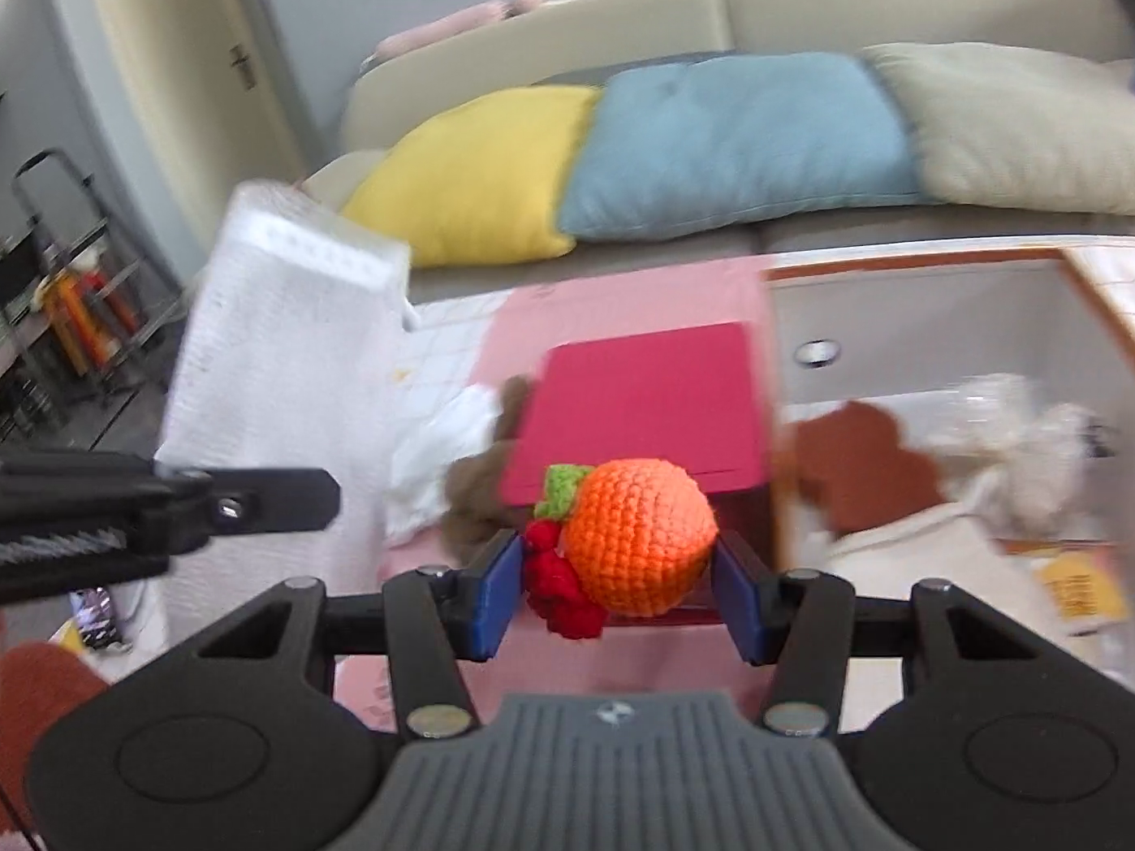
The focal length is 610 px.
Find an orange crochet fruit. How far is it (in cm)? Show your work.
Position in the image: (640, 533)
Endpoints: (611, 611), (665, 462)
Apparent span = √((665 − 611)² + (611 − 462)²) = 158 px
True span ≈ 3.3 cm
Depth = focal length × true span ÷ apparent span = 610 × 3.3 ÷ 158 = 12.7 cm
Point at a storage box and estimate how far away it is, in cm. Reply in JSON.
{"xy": [911, 325], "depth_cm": 36.6}
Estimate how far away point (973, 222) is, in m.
0.56
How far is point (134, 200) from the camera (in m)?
1.74
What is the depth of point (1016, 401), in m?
0.30
